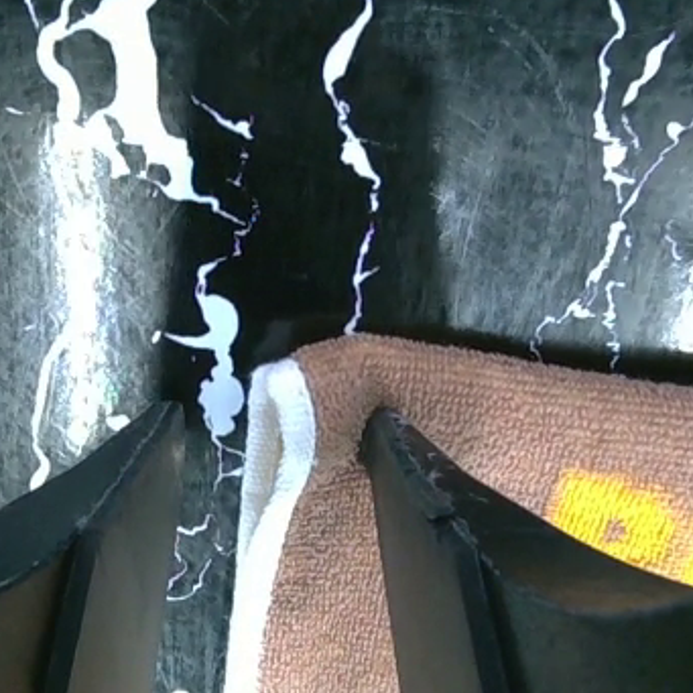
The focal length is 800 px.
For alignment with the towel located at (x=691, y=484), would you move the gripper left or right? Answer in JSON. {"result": "right"}
